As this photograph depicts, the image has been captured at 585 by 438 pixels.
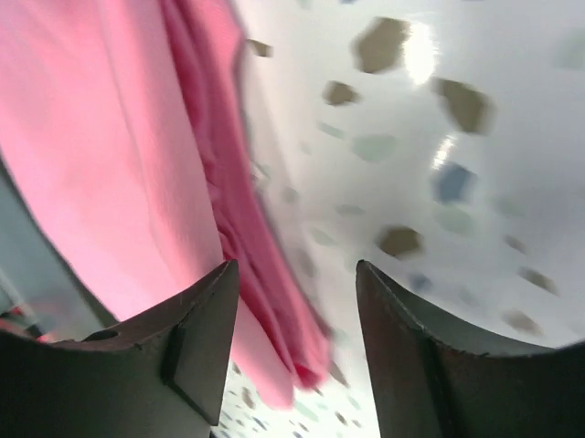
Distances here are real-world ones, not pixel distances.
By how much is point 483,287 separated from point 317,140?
3.26 inches

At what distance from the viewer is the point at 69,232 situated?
24.2 cm

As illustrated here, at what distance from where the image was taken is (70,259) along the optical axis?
0.27 meters

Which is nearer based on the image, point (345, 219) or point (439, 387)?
point (439, 387)

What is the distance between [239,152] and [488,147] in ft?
0.33

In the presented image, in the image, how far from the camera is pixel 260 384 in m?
0.18

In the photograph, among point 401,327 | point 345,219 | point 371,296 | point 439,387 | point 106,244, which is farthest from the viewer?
point 106,244

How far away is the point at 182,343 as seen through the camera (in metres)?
0.08

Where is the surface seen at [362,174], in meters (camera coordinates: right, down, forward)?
(0.024, -0.019, 0.136)

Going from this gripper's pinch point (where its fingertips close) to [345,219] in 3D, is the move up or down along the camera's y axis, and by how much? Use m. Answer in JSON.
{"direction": "up", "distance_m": 0.020}

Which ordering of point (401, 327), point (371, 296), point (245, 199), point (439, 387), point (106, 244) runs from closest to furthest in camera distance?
point (439, 387)
point (401, 327)
point (371, 296)
point (245, 199)
point (106, 244)

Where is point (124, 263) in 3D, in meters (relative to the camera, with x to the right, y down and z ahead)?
(-0.115, 0.025, 0.235)

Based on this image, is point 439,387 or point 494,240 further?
point 494,240

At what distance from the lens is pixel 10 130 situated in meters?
0.21

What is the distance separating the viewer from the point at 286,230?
6.92 inches

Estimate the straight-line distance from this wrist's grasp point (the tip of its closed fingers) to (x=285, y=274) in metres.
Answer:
0.04

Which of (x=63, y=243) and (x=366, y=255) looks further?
(x=63, y=243)

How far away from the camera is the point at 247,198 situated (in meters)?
0.17

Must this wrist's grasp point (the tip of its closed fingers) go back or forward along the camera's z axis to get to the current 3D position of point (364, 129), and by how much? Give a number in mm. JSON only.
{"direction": "back", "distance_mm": 23}

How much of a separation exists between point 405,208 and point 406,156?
2.0cm

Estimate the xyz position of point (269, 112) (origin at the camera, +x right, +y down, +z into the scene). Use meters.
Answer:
(-0.012, -0.046, 0.146)

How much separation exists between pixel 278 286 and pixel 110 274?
0.14m

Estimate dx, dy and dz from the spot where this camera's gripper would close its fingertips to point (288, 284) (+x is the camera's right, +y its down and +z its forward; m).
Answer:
(-0.004, 0.013, 0.037)

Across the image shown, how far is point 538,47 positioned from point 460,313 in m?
0.10

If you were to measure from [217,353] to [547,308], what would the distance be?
11.1cm

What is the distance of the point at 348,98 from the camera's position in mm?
124

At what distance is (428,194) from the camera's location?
0.411 feet
